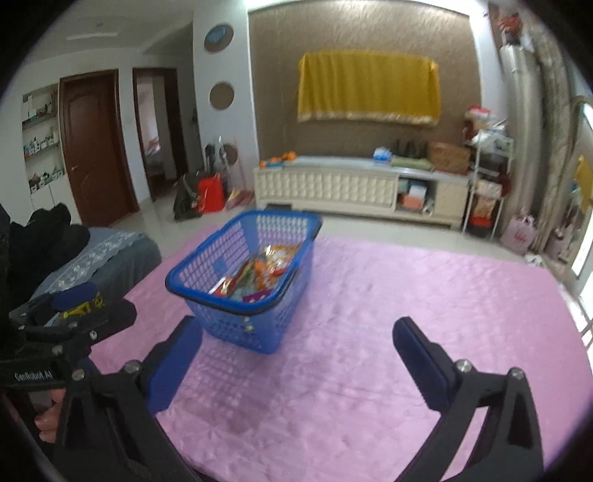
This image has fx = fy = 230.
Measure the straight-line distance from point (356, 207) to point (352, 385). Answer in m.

approximately 1.51 m

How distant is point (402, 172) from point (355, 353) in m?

approximately 1.43 m

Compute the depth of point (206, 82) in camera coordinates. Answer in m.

approximately 1.65 m

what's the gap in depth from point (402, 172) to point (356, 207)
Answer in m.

approximately 0.25 m

